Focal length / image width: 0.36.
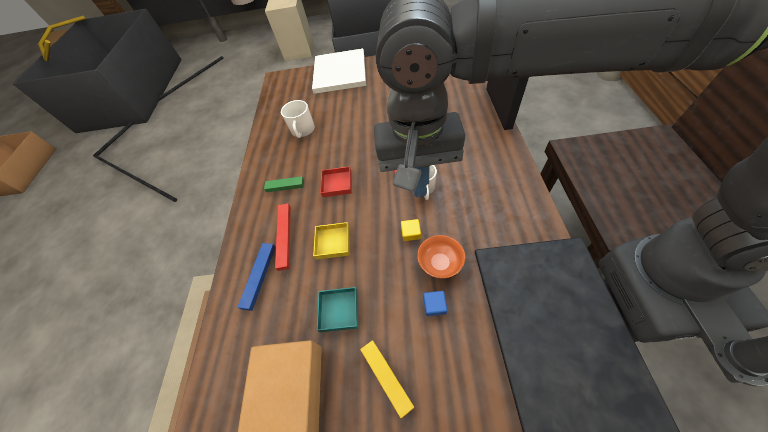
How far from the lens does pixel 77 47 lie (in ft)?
9.218

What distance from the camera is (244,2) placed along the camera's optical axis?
2844 mm

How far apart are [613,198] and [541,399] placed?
35.92 inches

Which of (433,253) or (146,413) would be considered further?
(146,413)

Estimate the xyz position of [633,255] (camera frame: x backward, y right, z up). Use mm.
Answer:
(-676, 570, -90)

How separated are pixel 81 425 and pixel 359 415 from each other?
65.60 inches

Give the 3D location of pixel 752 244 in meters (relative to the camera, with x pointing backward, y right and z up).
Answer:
(-0.461, 0.575, -0.044)

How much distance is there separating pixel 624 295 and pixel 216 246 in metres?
1.984

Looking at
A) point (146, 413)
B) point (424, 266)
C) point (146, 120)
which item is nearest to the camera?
point (424, 266)

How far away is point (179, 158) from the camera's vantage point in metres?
2.349

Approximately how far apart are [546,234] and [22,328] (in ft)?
8.991

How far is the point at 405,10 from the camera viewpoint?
251 mm

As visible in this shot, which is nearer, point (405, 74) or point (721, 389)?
point (405, 74)

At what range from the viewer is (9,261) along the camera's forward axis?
1.981 metres

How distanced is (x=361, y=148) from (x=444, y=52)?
82.5cm

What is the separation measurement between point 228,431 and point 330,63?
4.471 feet

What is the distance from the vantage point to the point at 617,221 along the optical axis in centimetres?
109.9

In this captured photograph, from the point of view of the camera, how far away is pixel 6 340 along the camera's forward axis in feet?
5.486

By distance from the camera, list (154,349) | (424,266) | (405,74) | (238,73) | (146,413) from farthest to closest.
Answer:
1. (238,73)
2. (154,349)
3. (146,413)
4. (424,266)
5. (405,74)

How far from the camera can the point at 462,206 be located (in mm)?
882

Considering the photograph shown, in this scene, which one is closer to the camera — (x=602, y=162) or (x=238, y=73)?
(x=602, y=162)

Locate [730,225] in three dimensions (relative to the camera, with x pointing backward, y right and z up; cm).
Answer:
(-48.9, 57.3, -1.6)

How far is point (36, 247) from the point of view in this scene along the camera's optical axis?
202.0cm
